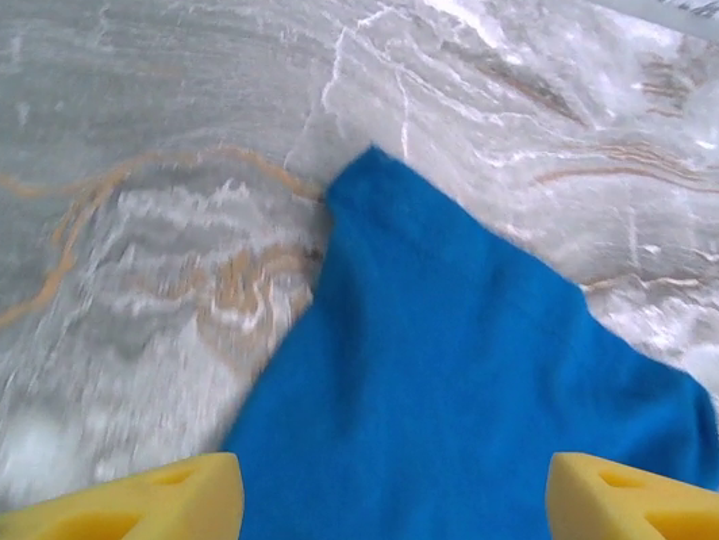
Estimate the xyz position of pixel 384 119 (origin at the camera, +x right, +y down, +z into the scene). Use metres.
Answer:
(0.008, -0.049, 0.174)

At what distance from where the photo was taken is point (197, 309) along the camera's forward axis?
0.464 ft

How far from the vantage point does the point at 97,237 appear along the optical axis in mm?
135

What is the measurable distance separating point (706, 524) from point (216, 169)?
13.4 centimetres

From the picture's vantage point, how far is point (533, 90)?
7.98 inches

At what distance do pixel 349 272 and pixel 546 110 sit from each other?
0.109 metres

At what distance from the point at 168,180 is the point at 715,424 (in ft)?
0.721

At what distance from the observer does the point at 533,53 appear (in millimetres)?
206

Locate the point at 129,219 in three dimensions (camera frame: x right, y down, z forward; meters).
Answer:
(-0.059, -0.013, 0.139)

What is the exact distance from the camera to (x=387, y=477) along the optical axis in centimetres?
15.2

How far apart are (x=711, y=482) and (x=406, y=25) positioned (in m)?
0.208

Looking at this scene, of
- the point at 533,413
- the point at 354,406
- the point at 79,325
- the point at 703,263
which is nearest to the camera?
the point at 79,325

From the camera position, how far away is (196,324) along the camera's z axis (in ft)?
0.462

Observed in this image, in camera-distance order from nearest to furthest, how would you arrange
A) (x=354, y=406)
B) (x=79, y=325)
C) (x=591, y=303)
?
1. (x=79, y=325)
2. (x=354, y=406)
3. (x=591, y=303)

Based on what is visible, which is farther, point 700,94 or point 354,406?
point 700,94

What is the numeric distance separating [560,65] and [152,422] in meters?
0.196

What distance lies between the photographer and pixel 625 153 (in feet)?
0.717

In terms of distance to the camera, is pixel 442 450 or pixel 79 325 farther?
pixel 442 450

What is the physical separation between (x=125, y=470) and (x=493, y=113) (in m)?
0.163

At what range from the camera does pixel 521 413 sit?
173 mm

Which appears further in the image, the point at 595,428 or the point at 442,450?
the point at 595,428

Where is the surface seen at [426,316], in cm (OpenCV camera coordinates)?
(2.1, 1.4, 16.6)

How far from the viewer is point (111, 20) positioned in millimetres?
145
